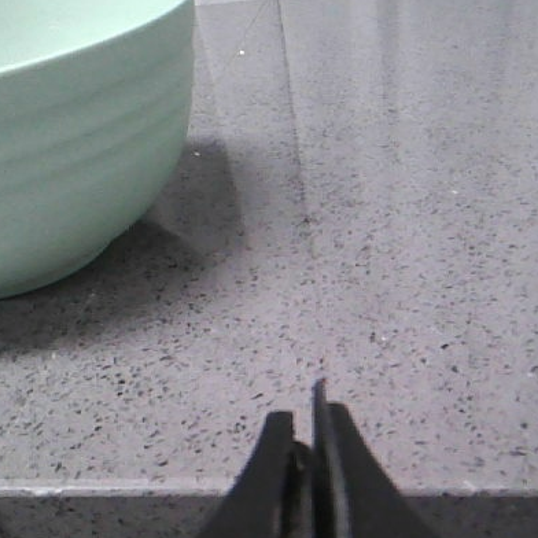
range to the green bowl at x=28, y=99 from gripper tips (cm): 13.8
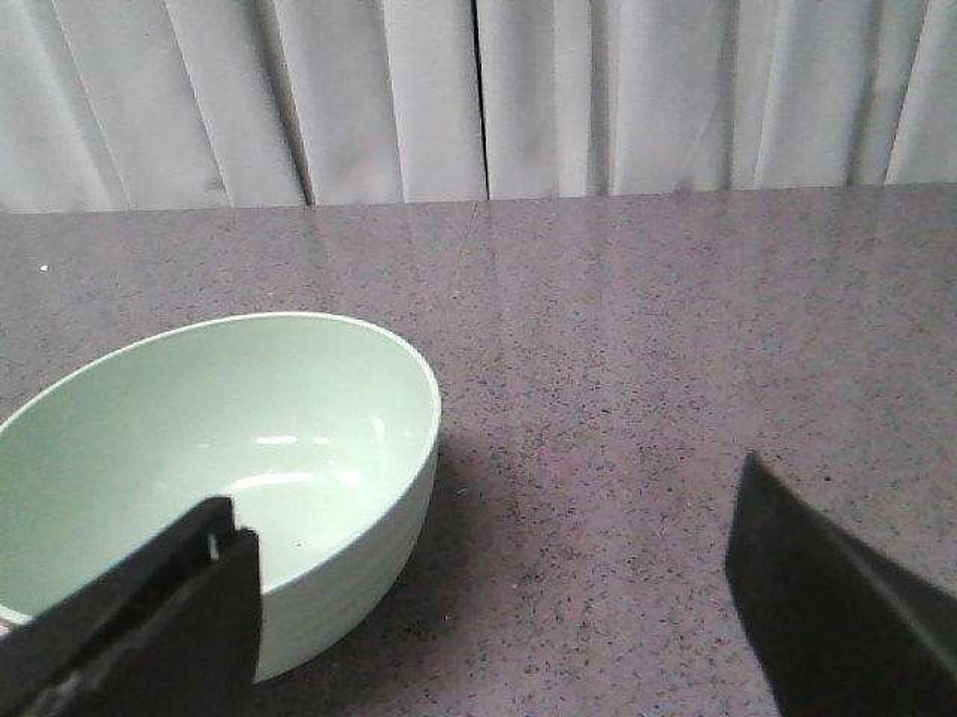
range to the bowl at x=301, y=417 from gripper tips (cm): 31.2
